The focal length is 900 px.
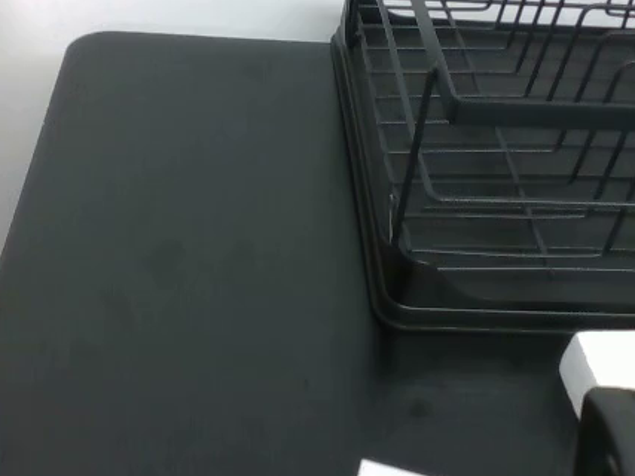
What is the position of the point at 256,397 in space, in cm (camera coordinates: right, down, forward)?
(-2.9, 7.6, 42.5)

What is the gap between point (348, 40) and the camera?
0.671 metres

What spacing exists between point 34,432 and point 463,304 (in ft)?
0.718

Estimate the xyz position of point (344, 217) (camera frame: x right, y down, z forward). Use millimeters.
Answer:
(16, -12, 535)

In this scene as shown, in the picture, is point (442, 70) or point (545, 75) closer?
point (442, 70)

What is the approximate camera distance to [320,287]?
0.487m

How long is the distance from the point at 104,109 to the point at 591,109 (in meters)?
0.336

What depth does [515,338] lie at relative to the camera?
0.471m

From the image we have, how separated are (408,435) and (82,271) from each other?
0.634 ft

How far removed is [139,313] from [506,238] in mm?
214

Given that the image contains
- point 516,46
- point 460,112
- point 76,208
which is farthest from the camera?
point 516,46

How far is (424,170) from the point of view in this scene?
1.493ft

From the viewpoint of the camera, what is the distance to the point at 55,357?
43.2 cm

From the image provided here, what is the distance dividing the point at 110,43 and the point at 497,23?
0.299 metres

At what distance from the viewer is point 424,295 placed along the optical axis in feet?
1.531

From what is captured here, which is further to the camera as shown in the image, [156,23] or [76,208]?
[156,23]

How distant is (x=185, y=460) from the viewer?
0.395 metres

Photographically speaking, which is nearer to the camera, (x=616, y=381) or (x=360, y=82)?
(x=616, y=381)

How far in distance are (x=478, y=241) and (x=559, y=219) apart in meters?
0.056

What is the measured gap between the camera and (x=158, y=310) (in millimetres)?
463

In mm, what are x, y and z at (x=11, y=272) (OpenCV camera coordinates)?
(-162, 18, 473)

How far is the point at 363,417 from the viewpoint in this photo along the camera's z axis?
0.423 metres

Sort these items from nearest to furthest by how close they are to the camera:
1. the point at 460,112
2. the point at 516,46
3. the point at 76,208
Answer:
the point at 460,112 < the point at 76,208 < the point at 516,46
